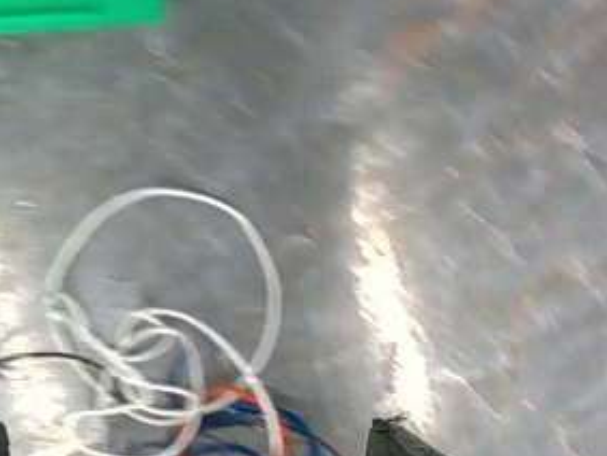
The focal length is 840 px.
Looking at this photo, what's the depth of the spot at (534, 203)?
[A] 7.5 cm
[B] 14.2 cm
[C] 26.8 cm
C

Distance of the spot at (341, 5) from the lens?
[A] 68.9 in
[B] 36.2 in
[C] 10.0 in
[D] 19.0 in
C

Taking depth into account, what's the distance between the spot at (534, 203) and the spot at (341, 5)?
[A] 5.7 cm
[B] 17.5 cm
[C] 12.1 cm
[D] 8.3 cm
D

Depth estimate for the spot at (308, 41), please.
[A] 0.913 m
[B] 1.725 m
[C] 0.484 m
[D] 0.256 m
D

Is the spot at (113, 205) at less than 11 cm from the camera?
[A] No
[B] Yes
A

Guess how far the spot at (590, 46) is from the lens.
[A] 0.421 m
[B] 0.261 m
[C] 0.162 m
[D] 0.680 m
B

